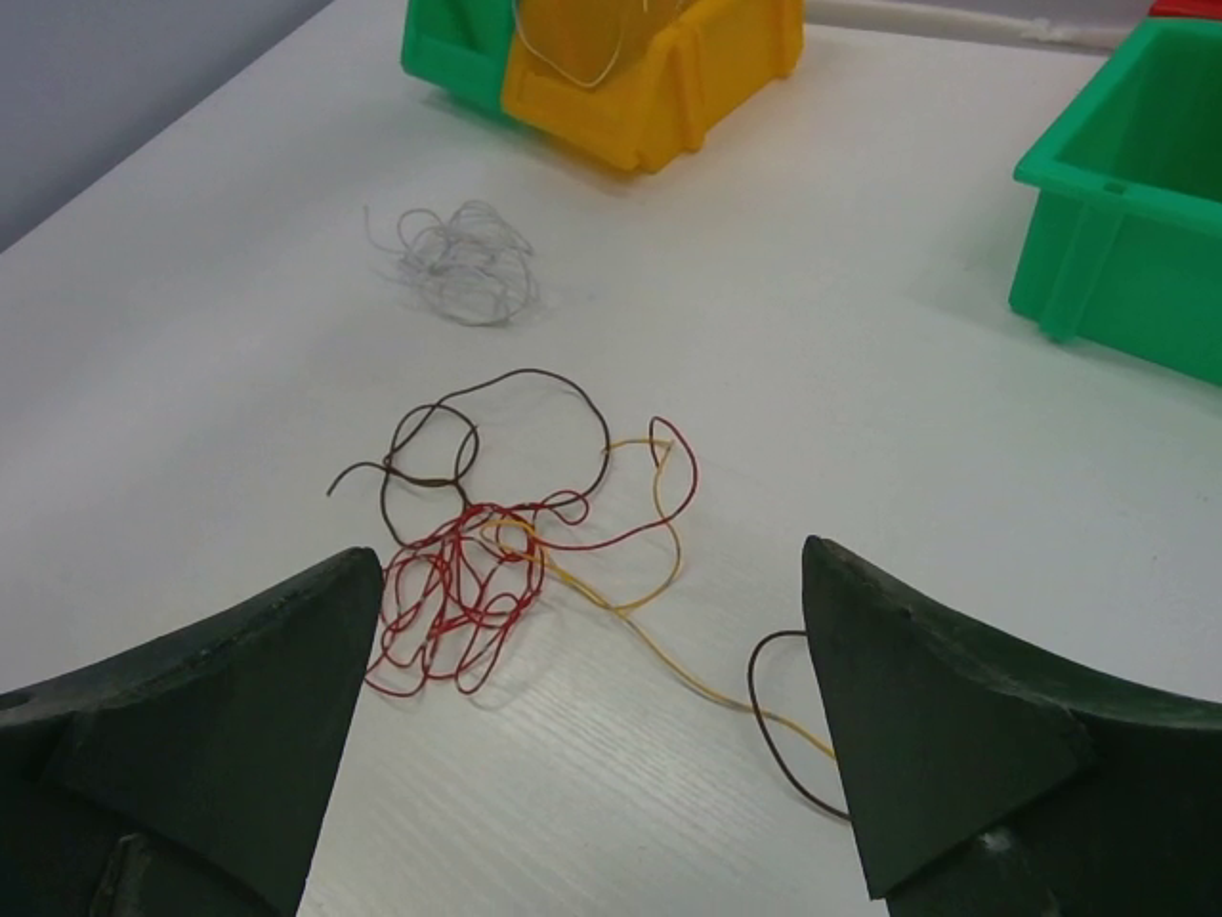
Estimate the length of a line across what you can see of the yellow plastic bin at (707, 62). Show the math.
Physical size ≈ 18.4 cm
Edge pixels: (502, 104), (787, 73)
Size in the image = √((787 - 502)² + (104 - 73)²) = 287 px
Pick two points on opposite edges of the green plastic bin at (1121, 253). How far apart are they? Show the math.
Physical size ≈ 12.2 cm
Edge pixels: (1116, 52), (1116, 346)
Size in the image = 346 - 52 = 294 px
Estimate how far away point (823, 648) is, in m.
0.135
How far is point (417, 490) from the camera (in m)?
0.360
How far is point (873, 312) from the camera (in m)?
0.363
